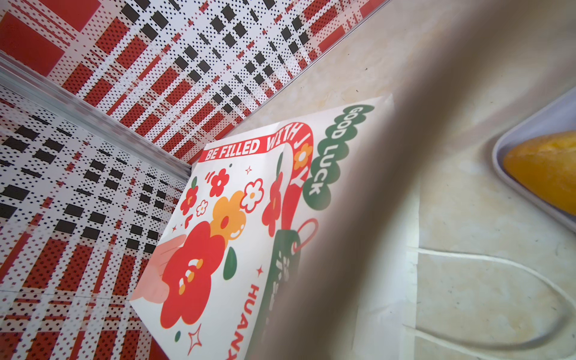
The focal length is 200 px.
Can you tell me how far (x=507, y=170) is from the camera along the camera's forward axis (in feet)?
0.595

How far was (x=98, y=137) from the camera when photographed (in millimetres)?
455

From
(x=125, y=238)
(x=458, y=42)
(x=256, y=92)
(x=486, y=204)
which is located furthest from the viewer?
(x=256, y=92)

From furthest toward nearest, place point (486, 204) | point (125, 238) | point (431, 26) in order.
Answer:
point (125, 238) > point (431, 26) > point (486, 204)

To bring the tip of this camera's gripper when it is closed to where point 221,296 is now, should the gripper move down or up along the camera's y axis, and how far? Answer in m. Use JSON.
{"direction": "down", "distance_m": 0.037}

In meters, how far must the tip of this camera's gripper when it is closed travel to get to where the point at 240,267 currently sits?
0.080

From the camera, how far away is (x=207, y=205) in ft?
0.764

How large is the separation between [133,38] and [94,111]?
18.0 centimetres

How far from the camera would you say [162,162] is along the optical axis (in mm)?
550

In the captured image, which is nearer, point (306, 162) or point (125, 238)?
point (306, 162)

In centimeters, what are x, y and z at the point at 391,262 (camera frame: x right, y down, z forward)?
(10.3, 8.1, 20.7)

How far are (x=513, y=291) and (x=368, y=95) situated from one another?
0.276 metres

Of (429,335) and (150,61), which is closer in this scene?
(429,335)

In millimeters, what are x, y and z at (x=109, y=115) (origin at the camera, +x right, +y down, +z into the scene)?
(-423, -135, 468)

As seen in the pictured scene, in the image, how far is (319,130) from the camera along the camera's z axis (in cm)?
16.6

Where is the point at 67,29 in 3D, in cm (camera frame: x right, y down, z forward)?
(-39.8, -24.7, 35.7)

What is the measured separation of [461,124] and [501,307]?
173 mm

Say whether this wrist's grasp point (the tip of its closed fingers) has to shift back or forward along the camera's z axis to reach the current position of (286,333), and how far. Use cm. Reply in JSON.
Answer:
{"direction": "back", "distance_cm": 3.0}

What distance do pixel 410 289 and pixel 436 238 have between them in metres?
0.052

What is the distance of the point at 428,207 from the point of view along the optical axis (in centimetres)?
21.2

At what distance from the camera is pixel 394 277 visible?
0.658 feet

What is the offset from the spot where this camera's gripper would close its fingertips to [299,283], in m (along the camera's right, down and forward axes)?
(0.008, 0.036, 0.083)

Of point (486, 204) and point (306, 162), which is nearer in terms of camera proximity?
point (306, 162)

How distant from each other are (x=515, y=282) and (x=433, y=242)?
0.057 metres

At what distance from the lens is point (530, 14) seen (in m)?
0.248

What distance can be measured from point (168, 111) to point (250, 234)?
472mm

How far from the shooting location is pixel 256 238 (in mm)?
166
